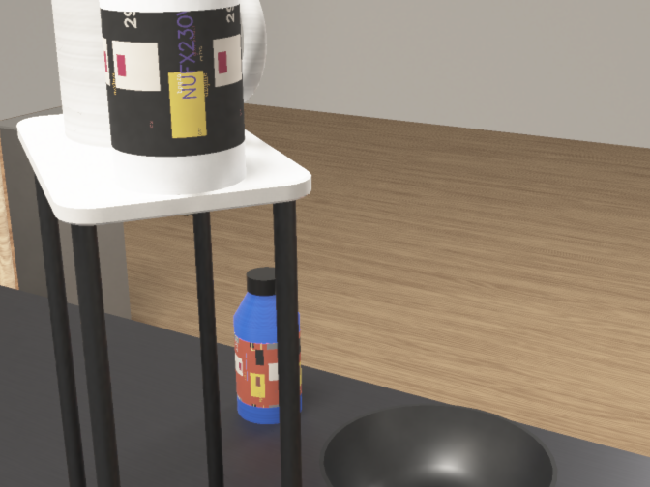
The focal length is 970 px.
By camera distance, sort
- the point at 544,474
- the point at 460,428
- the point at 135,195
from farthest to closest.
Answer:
the point at 460,428
the point at 544,474
the point at 135,195

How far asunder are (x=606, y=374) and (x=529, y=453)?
2.02 metres

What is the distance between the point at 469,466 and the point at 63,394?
299 millimetres

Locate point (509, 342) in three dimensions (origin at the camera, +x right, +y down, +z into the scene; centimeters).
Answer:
(52.5, 28.3, 277.9)

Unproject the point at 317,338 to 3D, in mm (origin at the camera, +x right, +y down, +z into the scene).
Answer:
(-21, 276, 2818)

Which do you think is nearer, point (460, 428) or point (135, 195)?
point (135, 195)

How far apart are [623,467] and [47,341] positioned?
0.54 m

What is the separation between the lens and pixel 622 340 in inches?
109.55

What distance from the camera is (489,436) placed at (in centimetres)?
69.5

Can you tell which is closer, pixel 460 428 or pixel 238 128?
pixel 238 128

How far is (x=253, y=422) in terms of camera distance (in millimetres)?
781

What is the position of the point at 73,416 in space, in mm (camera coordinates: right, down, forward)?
(-142, 98, 552)

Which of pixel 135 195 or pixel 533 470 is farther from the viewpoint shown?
pixel 533 470

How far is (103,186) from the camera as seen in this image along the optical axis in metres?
0.38

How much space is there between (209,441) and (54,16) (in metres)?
0.27

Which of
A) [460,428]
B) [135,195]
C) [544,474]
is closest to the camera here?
[135,195]

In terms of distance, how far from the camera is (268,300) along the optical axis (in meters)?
0.76

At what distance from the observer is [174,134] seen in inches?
14.36

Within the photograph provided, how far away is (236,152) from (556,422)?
6.909ft

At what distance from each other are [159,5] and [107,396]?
16.0 cm

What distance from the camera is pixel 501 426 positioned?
2.268 feet

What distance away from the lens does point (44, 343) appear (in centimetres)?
92.7

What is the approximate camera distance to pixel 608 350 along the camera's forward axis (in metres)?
2.72
